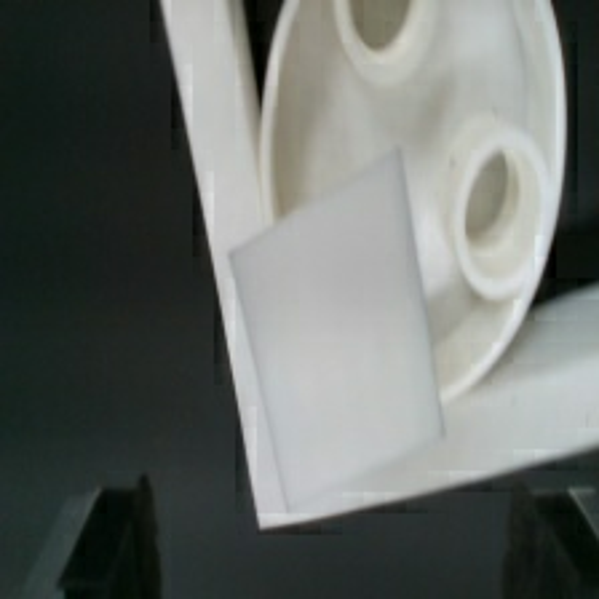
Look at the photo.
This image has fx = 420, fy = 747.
Find the depth of the leg located at <335, 348>. In centimeters, please. A rough figure will do. Tell me briefly.

9 centimeters or so.

Please tell me the depth of the point at <544, 60> as seen from the camera. In centimeters, please. A rough figure will do. Tell me briefly.

Roughly 14 centimeters.

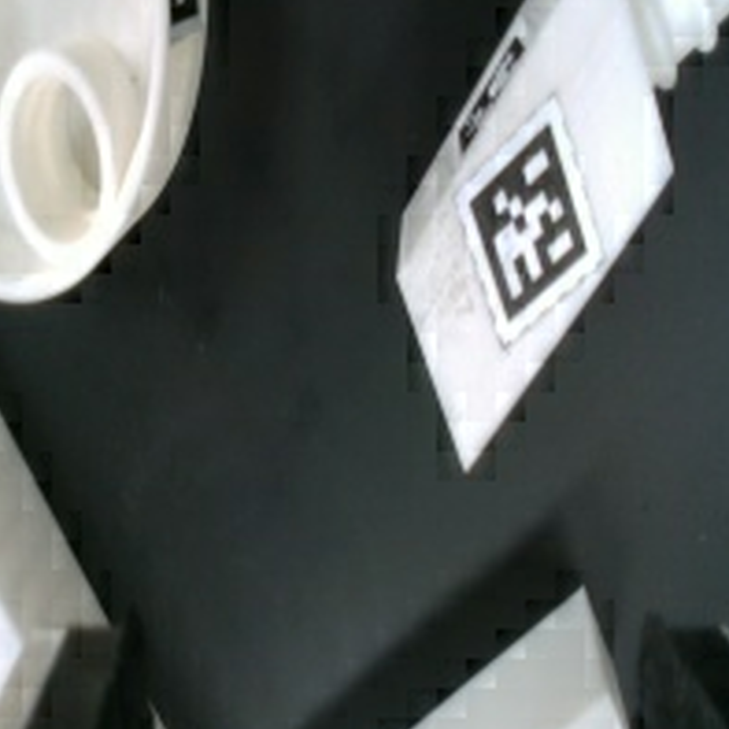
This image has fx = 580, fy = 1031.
Find the depth of the seat located at <46, 135>. In centimeters, please. A rough figure will do. Tell me briefly.

16 centimeters or so.

Please tell me the depth of the point at <79, 175> as seen from the camera. In centimeters, please. A rough figure will do. Tell me briefly.

Roughly 17 centimeters.

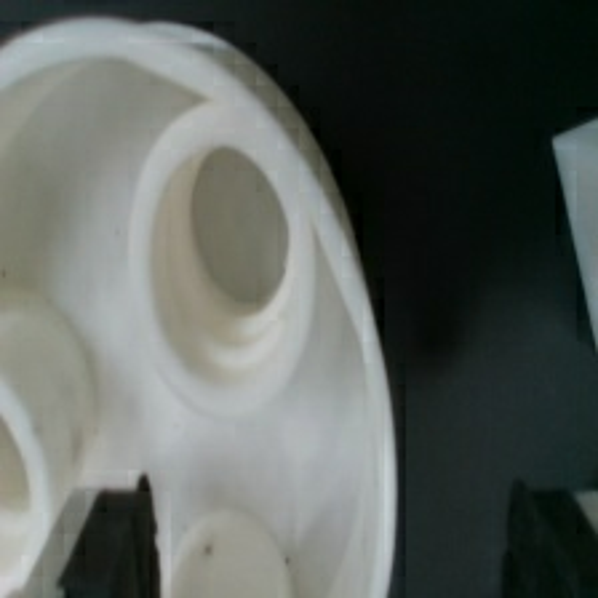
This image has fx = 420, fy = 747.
Find the depth of the seat located at <188, 294>. In centimeters, please. A rough figure will do. Tell me briefly.

9 centimeters or so.

Please tell me the depth of the point at <102, 148> as seen from the camera. In centimeters, please. A rough figure will do. Tell me briefly.

Roughly 9 centimeters.

